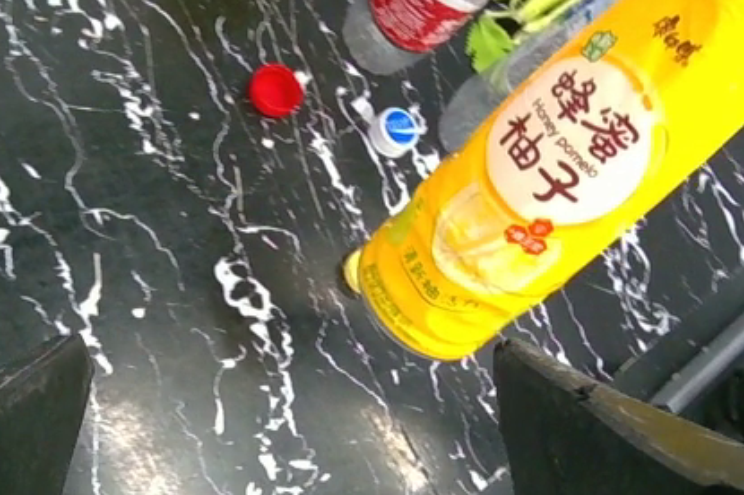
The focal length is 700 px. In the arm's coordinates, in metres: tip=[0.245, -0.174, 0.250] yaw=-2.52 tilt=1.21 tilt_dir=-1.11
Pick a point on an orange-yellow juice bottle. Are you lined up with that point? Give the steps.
Orange-yellow juice bottle: at (648, 92)
Where the gripper would land if lowered vertically: (100, 427)
Offset right in the image ≈ 0.105 m
Offset up in the image ≈ 0.081 m
Image right, in the arm's axes = (cos(yaw), sin(yaw)) = (cos(-2.52), sin(-2.52)) = (-0.813, -0.582)
Image up, in the arm's axes = (-sin(yaw), cos(yaw)) = (0.582, -0.813)
Move = offset right × image right + offset up × image up = 0.105 × (-0.813, -0.582) + 0.081 × (0.582, -0.813) = (-0.038, -0.127) m
Target = tip + move = (0.245, -0.174) + (-0.038, -0.127) = (0.207, -0.301) m
Length of the move = √((-0.038)² + (-0.127)²) = 0.133 m
Lined up (within 0.02 m)? 0.133 ≥ 0.02, so no
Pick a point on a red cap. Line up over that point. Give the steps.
Red cap: at (275, 88)
Where the gripper would land if lowered vertically: (100, 427)
Offset right in the image ≈ 0.088 m
Offset up in the image ≈ 0.214 m
Image right, in the arm's axes = (cos(yaw), sin(yaw)) = (cos(-2.52), sin(-2.52)) = (-0.813, -0.582)
Image up, in the arm's axes = (-sin(yaw), cos(yaw)) = (0.582, -0.813)
Move = offset right × image right + offset up × image up = 0.088 × (-0.813, -0.582) + 0.214 × (0.582, -0.813) = (0.053, -0.225) m
Target = tip + move = (0.245, -0.174) + (0.053, -0.225) = (0.298, -0.399) m
Length of the move = √(0.053² + (-0.225)²) = 0.231 m
Lined up before the move (within 0.02 m)? 0.231 ≥ 0.02, so no
